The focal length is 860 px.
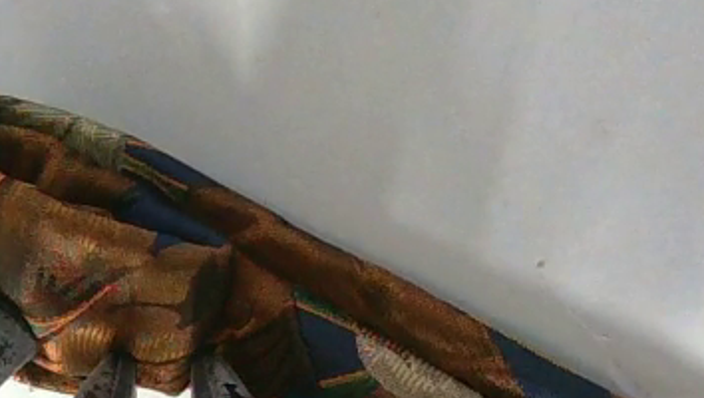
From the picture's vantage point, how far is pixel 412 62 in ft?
0.400

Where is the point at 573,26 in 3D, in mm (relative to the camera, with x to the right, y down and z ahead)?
(26, -20, 112)

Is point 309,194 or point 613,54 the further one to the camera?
point 309,194

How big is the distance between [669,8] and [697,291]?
3.5cm

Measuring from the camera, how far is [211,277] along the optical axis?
0.128m

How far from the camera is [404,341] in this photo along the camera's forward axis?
127mm

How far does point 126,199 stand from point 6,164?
22 millimetres

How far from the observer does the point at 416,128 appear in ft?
0.408

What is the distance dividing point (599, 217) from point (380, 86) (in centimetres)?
3.3

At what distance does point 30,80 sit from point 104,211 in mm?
38

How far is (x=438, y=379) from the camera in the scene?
0.403 feet

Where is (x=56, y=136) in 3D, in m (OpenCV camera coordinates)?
(-0.050, -0.011, 0.142)

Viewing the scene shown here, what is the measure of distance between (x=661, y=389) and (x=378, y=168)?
0.047 m

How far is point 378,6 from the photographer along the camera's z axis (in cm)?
12.2

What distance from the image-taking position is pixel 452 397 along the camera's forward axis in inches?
4.79

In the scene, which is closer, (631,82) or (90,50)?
(631,82)

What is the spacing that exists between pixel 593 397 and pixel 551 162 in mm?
31

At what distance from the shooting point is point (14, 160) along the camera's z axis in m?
0.135

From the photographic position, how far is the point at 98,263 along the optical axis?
0.123 m

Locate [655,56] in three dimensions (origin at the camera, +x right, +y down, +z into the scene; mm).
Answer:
(34, -16, 110)

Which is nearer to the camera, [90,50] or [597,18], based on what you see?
[597,18]
